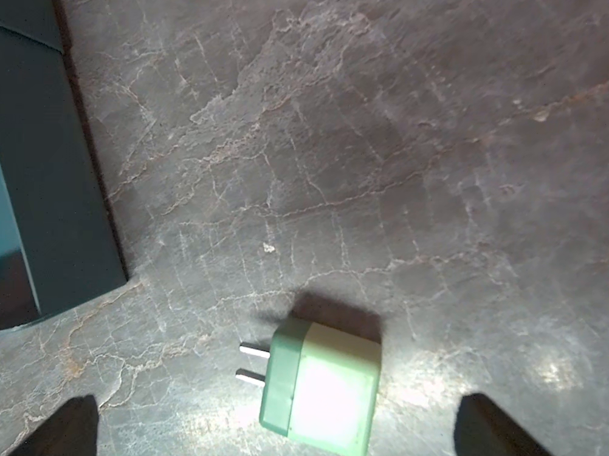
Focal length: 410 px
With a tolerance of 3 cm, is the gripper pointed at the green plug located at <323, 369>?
No.

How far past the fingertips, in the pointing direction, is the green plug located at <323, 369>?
2.2 in.

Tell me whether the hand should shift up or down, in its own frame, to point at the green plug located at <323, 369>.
Down.

